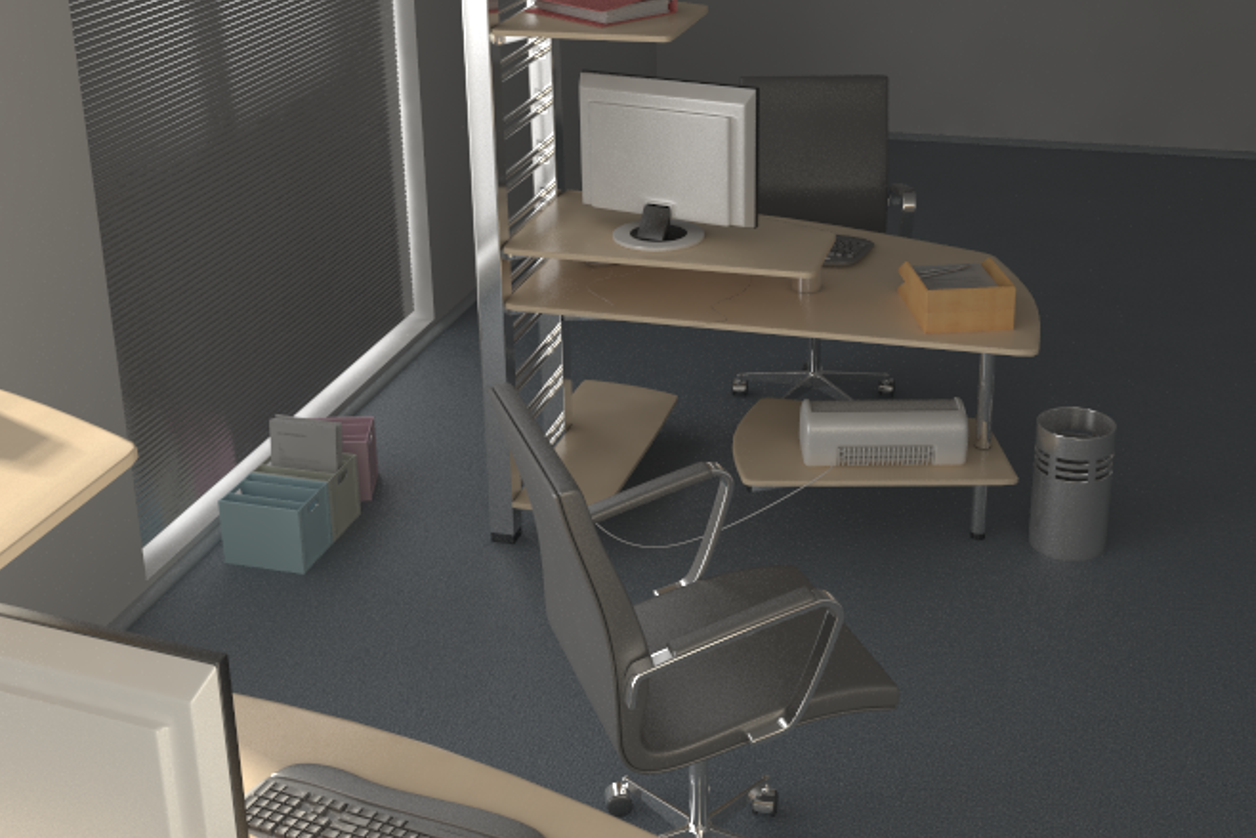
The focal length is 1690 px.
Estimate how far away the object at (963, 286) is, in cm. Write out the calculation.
Endpoints: (901, 290), (1013, 287)
True size ≈ 29.0 cm
Size in pixels = √((1013 - 901)² + (290 - 287)²) = 112 px
Depth = focal length × true size / size in pixels = 1690 × 29.0 / 112 = 437.6 cm
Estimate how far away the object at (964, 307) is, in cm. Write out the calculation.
Endpoints: (906, 305), (1014, 312)
True size ≈ 28.1 cm
Size in pixels = √((1014 - 906)² + (312 - 305)²) = 108 px
Depth = focal length × true size / size in pixels = 1690 × 28.1 / 108 = 439.7 cm
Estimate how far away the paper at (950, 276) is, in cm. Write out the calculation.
Endpoints: (913, 269), (996, 287)
True size ≈ 22.1 cm
Size in pixels = √((996 - 913)² + (287 - 269)²) = 85 px
Depth = focal length × true size / size in pixels = 1690 × 22.1 / 85 = 439.4 cm
